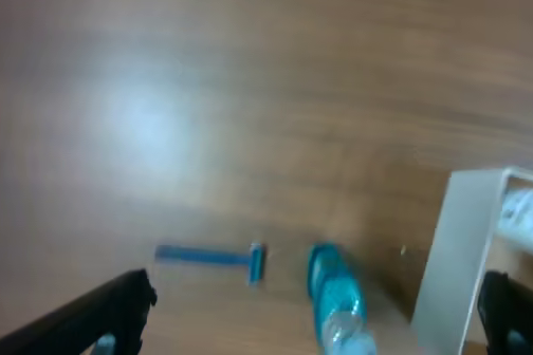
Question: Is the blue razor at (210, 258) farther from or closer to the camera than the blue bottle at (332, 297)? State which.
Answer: Farther.

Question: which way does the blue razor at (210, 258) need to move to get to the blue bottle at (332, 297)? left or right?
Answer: Right.

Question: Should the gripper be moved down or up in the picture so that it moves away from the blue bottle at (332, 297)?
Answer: Up.

